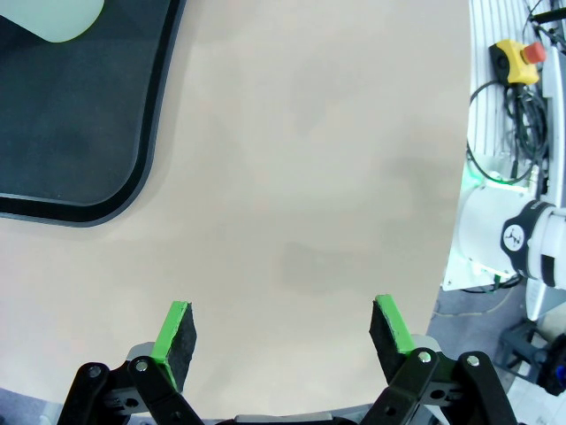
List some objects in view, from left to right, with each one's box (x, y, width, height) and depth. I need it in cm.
- black tray: [0, 0, 185, 227]; 20.1 cm
- light green object: [150, 301, 40, 88]; 9.6 cm
- light green object: [375, 294, 41, 61]; 9.6 cm

